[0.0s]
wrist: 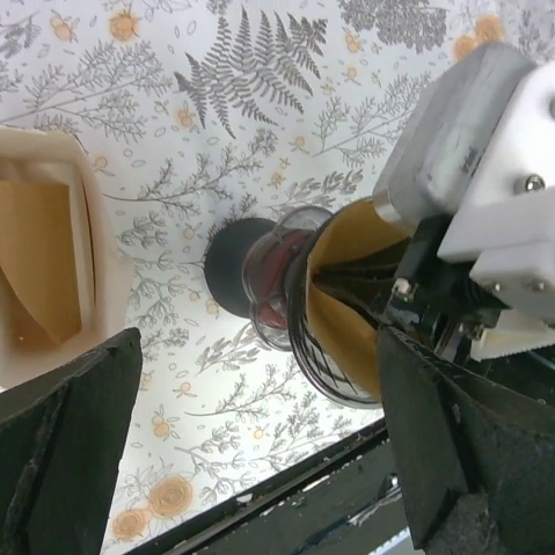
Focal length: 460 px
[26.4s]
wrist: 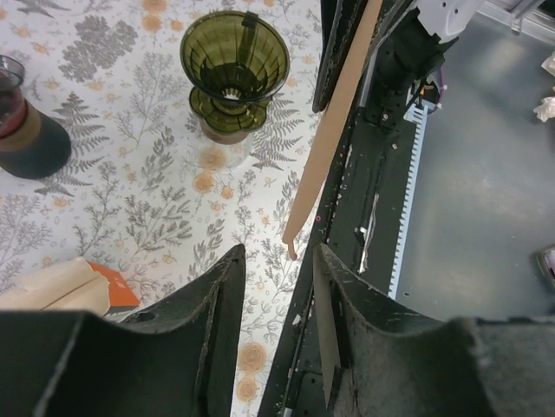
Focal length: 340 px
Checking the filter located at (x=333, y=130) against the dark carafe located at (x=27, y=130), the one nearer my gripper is the filter.
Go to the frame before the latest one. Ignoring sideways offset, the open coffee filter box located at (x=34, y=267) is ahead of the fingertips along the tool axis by 4.4 inches.
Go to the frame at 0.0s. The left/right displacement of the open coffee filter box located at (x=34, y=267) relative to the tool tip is 5.6 inches to the left.
